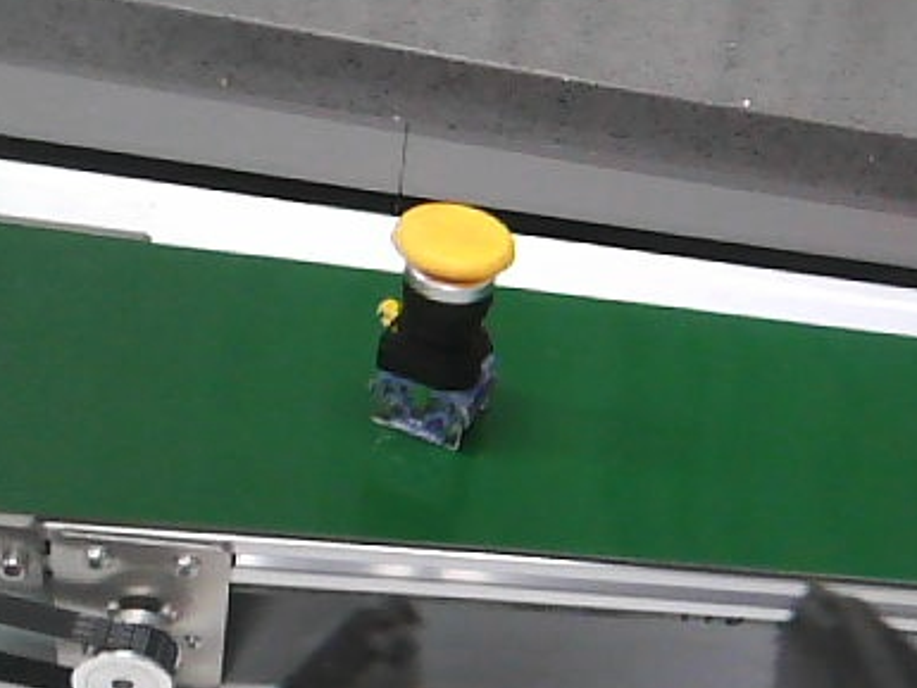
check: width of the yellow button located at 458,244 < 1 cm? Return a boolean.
False
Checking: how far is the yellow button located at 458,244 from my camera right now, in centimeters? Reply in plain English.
Relative to the camera, the yellow button located at 458,244 sits at a depth of 35 cm.
